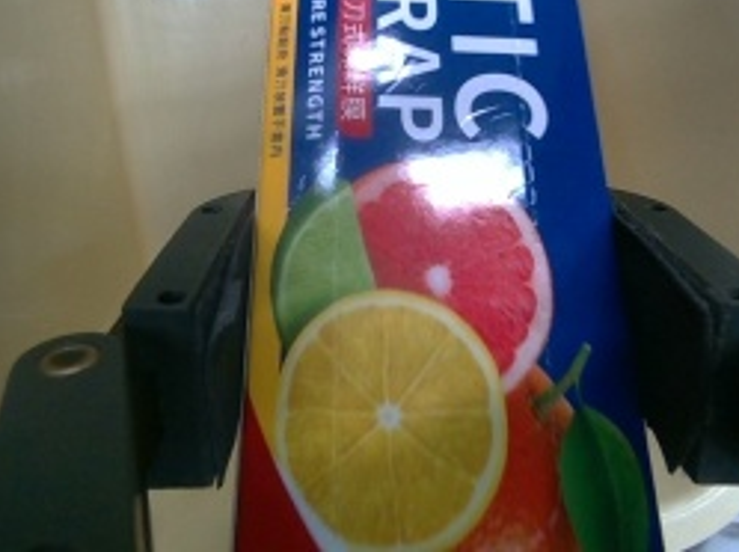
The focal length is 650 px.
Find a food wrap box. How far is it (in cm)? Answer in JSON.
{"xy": [446, 428], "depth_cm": 8.0}
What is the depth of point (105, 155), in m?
0.23
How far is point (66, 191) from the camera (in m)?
0.19
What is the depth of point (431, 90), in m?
0.09
